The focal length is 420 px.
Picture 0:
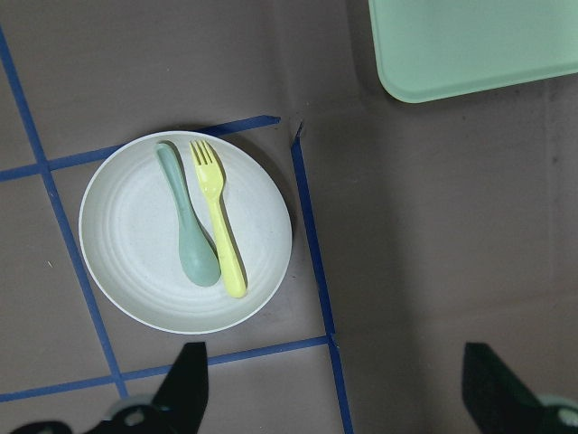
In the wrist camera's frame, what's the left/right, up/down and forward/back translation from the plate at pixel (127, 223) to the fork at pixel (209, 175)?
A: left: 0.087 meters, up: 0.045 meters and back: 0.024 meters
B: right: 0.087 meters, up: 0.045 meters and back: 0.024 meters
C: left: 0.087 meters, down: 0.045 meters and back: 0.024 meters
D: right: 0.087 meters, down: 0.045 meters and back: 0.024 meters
B
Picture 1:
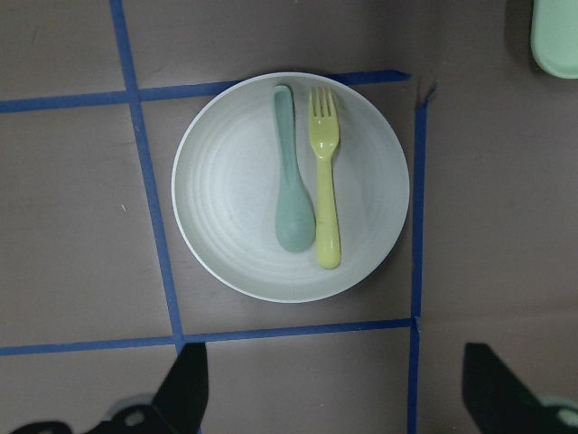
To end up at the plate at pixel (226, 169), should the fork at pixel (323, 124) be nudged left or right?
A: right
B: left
B
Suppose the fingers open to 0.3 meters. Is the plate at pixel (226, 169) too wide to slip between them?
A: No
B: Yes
A
